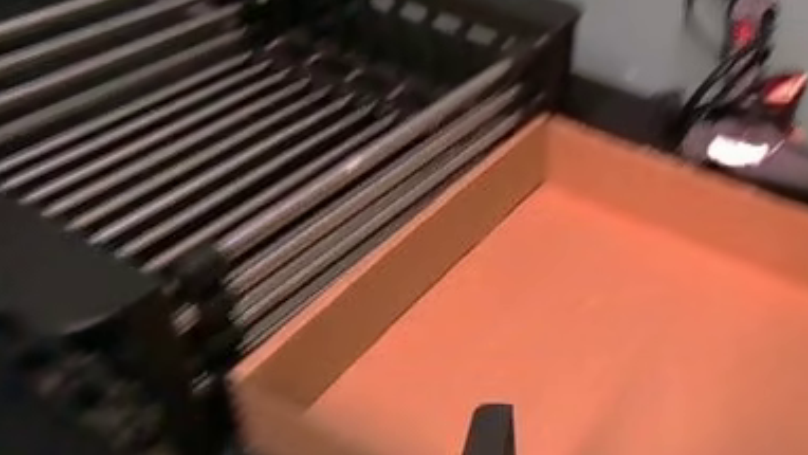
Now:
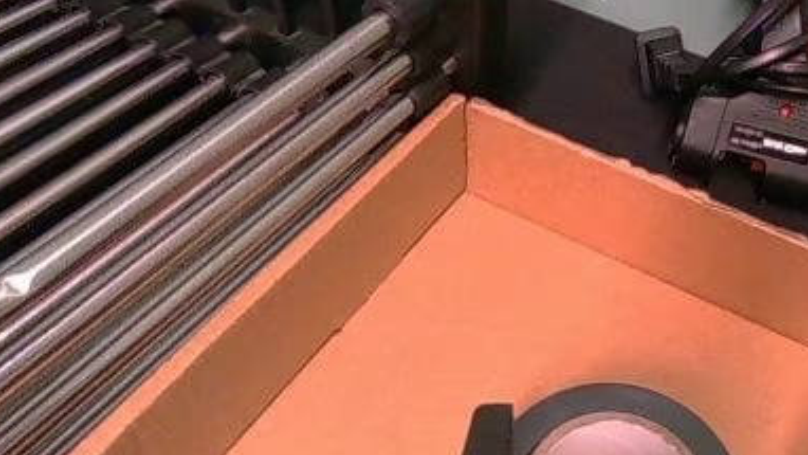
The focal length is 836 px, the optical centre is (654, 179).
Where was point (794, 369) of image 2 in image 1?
[748, 280]
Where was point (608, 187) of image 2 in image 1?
[632, 171]
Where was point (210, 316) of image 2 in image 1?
[411, 218]
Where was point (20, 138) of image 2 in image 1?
[278, 146]
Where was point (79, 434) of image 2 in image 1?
[353, 263]
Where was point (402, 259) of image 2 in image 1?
[506, 216]
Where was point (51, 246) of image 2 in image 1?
[360, 153]
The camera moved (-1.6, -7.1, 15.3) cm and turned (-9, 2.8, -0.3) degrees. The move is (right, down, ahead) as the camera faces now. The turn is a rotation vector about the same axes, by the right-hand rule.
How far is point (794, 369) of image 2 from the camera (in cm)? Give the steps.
In image 1: (748, 280)
Lens distortion: small
Corrected for the turn = (748, 280) rotated by (9, -2.8, 0.3) degrees = (706, 148)
Disparity in y = 148 − 369 = -221 px
Pixels from centre = 148 − 179 = -31 px
Depth = (focal length × move down − pixels from centre × move ahead) ÷ disparity = (836 × (-7.1) − (-31) × 15.3) ÷ (-221) = (-5935.6 − (-474.3)) ÷ (-221) = -5461.3 ÷ (-221) = 24.7 cm
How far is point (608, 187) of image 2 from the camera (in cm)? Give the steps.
In image 1: (632, 171)
Lens distortion: small
Corrected for the turn = (632, 171) rotated by (9, -2.8, 0.3) degrees = (591, 38)
Disparity in y = 38 − 187 = -149 px
Pixels from centre = 38 − 179 = -141 px
Depth = (focal length × move down − pixels from centre × move ahead) ÷ disparity = (836 × (-7.1) − (-141) × 15.3) ÷ (-149) = (-5935.6 − (-2157.3)) ÷ (-149) = -3778.3 ÷ (-149) = 25.4 cm
